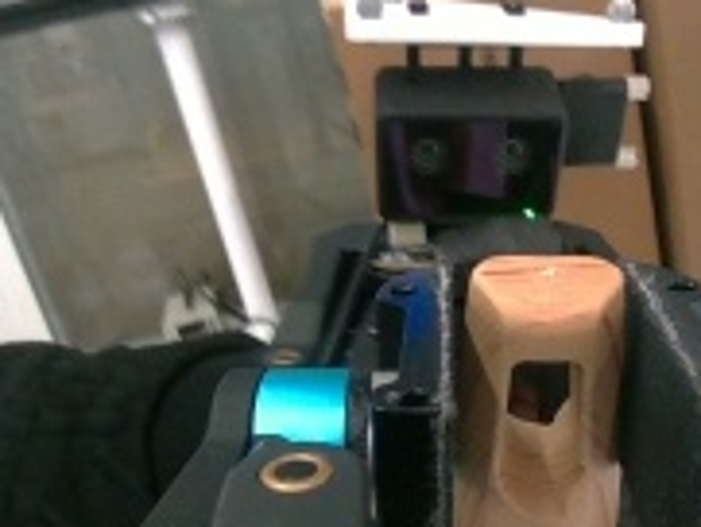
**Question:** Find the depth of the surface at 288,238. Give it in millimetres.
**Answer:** Approximately 2570 mm

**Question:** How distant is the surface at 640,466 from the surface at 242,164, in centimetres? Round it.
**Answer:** Approximately 247 cm

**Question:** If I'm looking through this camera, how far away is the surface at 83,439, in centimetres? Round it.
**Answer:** Approximately 32 cm

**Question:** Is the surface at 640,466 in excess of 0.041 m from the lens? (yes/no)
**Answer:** Yes

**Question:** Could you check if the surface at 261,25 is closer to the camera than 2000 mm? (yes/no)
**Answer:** No

